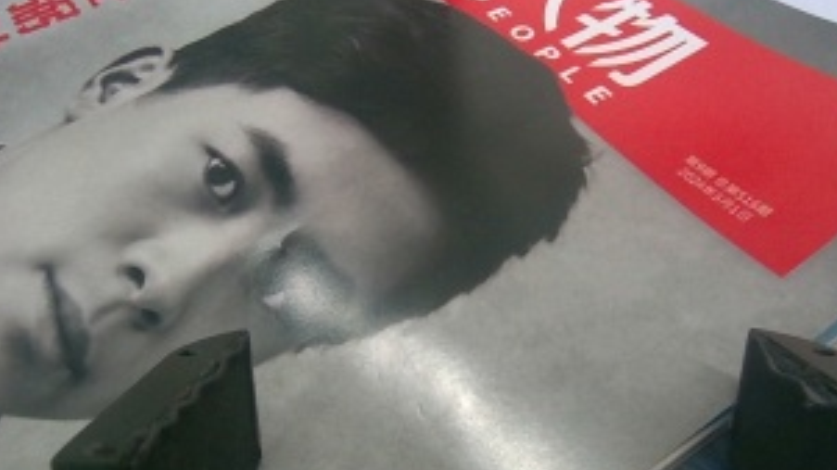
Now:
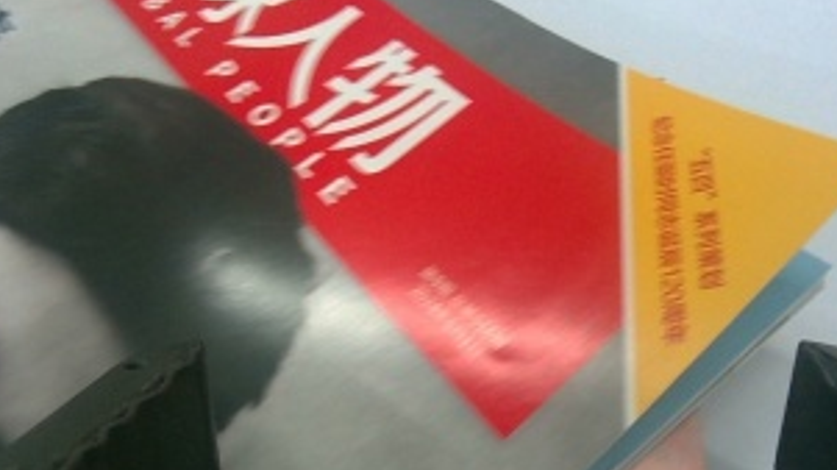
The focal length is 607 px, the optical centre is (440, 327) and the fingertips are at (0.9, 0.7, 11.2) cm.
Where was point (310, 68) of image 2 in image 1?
[558, 4]
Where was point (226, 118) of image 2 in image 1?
[492, 31]
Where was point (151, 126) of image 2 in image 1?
[419, 27]
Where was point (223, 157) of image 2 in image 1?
[485, 55]
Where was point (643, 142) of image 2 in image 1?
out of view
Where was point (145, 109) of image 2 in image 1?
[411, 14]
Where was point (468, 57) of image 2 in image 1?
[702, 11]
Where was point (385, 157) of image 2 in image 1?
[637, 76]
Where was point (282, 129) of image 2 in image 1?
[541, 45]
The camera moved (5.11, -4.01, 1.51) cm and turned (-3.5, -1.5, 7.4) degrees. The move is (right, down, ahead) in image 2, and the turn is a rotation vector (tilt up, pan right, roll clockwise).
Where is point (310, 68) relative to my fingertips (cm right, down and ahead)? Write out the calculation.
In image 1: (558, 4)
Lens distortion: small
With the camera's turn undone = (558, 4) rotated by (3.5, 1.5, -7.4) degrees = (532, -61)
Shift in x = 532 - 310 = 222 px
Pixels from centre = 532 - 440 = 92 px
Depth = (focal length × move right - pixels from centre × move ahead) / shift = (607 × 5.11 - 92 × 1.51) / 222 = (3101.77 - 138.92) / 222 = 2962.85 / 222 = 13.3 cm
Right of the camera = (x - centre x) × depth / focal length = (310 - 440) × 13.3 / 607 = -2.8 cm
Down from the camera = (y - centre y) × depth / focal length = (68 - 327) × 13.3 / 607 = -5.7 cm
Offset = (right, down, depth) - fingertips = (-2.8, -5.7, 13.3) - (0.9, 0.7, 11.2) = (-3.7, -6.4, 2.1) cm
Between the fingers? no
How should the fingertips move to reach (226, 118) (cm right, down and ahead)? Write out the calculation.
In image 1: (492, 31)
Lens distortion: small
With the camera's turn undone = (492, 31) rotated by (3.5, 1.5, -7.4) degrees = (468, -22)
Shift in x = 468 - 226 = 242 px
Pixels from centre = 468 - 440 = 28 px
Depth = (focal length × move right - pixels from centre × move ahead) / shift = (607 × 5.11 - 28 × 1.51) / 242 = (3101.77 - 42.28) / 242 = 3059.49 / 242 = 12.6 cm
Right of the camera = (x - centre x) × depth / focal length = (226 - 440) × 12.6 / 607 = -4.4 cm
Down from the camera = (y - centre y) × depth / focal length = (118 - 327) × 12.6 / 607 = -4.3 cm
Offset = (right, down, depth) - fingertips = (-4.4, -4.3, 12.6) - (0.9, 0.7, 11.2) = (-5.3, -5.0, 1.4) cm
Between the fingers? no
